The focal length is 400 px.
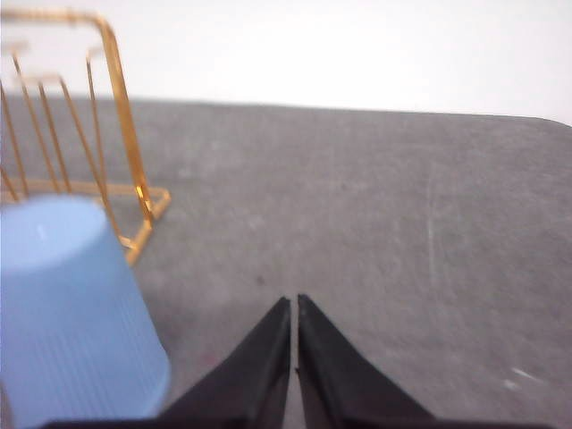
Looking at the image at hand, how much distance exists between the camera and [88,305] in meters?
0.18

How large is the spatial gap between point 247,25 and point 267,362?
648mm

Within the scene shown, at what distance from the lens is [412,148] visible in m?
0.55

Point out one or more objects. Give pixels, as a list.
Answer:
- rack (99, 134)

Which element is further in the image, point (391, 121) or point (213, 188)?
point (391, 121)

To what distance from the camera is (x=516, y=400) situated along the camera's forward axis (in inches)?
9.16

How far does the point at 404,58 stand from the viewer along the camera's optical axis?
64.5 centimetres

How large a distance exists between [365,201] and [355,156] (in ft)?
0.38

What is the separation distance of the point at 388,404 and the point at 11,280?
0.16m

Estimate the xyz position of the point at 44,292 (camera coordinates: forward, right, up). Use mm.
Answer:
(165, -101, -32)

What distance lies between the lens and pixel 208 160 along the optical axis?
0.50 meters

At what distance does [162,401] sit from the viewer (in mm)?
230

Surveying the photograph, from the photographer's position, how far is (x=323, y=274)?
324 mm

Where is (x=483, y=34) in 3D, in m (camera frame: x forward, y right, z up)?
(0.617, 0.287, 0.272)

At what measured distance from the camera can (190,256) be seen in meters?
0.34

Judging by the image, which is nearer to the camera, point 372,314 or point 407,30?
point 372,314

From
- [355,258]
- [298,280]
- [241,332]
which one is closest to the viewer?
[241,332]

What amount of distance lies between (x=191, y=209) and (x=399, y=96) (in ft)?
1.42
